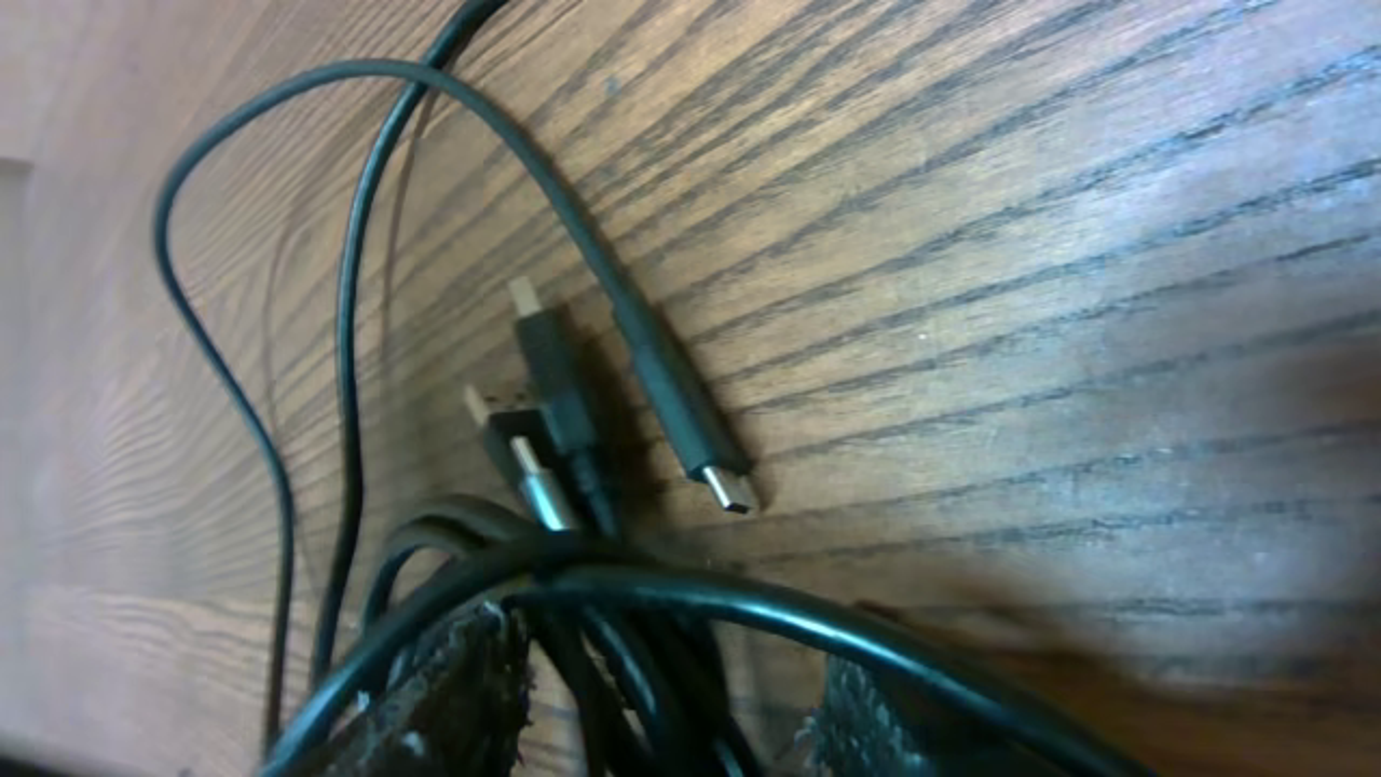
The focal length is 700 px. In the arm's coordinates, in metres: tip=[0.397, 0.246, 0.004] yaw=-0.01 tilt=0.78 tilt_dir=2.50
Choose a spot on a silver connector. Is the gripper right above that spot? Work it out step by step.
Silver connector: at (730, 486)
Where the gripper would land: (756, 609)
Gap right in the picture ≈ -0.002 m
Gap up in the picture ≈ 0.019 m
Picture right, in the arm's axes = (cos(yaw), sin(yaw)) = (cos(-0.01), sin(-0.01)) = (1.000, -0.010)
Picture up, in the arm's axes = (-sin(yaw), cos(yaw)) = (0.010, 1.000)
Move = gap right * picture right + gap up * picture up = -0.002 * (1.000, -0.010) + 0.019 * (0.010, 1.000) = (-0.002, 0.019) m
New position = tip + move = (0.397, 0.246) + (-0.002, 0.019) = (0.395, 0.265) m
Distance to move = sqrt((-0.002)^2 + 0.019^2) = 0.019 m
Lined up (within 0.02 m)? 0.019 < 0.02, so yes
